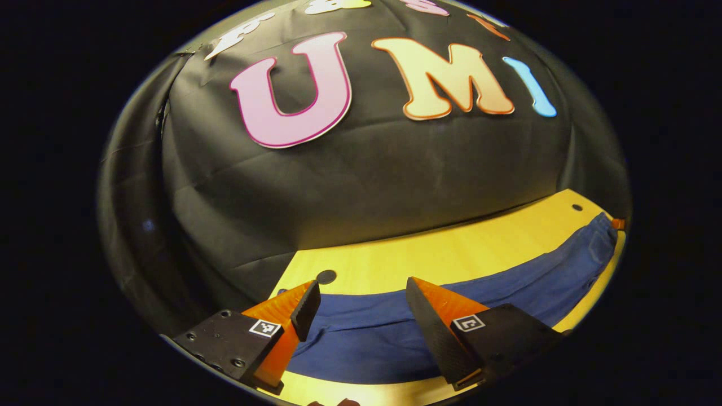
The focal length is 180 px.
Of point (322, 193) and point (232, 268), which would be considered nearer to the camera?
point (322, 193)

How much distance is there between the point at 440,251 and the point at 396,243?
0.385ft

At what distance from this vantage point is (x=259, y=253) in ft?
1.67

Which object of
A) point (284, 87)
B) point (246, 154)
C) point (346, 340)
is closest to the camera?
point (346, 340)

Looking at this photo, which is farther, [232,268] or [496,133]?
[232,268]

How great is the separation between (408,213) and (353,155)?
0.21 metres

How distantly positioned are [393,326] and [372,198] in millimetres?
307

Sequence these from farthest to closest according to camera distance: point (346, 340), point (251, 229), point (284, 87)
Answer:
point (251, 229), point (284, 87), point (346, 340)

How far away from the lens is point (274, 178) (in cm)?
39.0

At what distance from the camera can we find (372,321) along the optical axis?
0.23 m

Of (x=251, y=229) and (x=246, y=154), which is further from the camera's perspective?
(x=251, y=229)

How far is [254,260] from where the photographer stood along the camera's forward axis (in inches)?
20.39

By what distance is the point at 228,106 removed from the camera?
0.948ft

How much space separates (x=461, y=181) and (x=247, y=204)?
0.56m

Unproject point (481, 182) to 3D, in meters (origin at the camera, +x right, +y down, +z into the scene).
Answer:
(0.314, -0.070, 0.392)

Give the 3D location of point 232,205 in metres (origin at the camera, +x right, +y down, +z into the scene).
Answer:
(-0.366, -0.004, 0.419)

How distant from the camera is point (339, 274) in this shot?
392 millimetres

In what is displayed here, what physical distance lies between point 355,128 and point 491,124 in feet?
1.13

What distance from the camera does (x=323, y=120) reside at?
1.073 feet

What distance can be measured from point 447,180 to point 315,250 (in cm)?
42.1

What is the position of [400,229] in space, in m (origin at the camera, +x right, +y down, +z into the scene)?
(0.103, 0.069, 0.462)

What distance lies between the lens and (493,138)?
0.34 m

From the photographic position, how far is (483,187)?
1.305 ft
